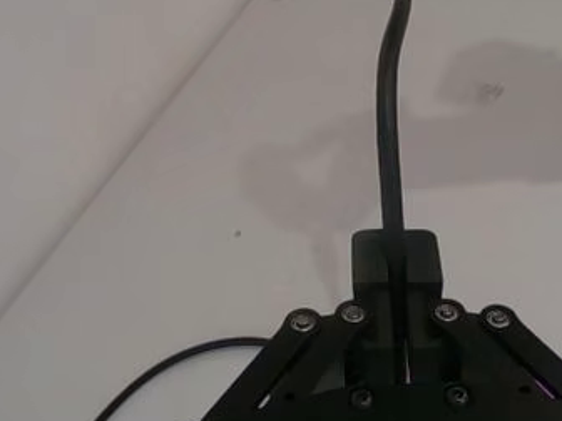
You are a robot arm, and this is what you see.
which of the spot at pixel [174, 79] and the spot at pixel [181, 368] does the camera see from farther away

The spot at pixel [174, 79]

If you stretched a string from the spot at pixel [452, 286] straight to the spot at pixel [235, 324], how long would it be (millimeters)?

123 millimetres

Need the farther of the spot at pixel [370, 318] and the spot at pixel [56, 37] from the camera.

The spot at pixel [56, 37]

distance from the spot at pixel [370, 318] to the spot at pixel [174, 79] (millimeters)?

438 millimetres

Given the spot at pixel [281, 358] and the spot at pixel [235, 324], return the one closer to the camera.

The spot at pixel [281, 358]

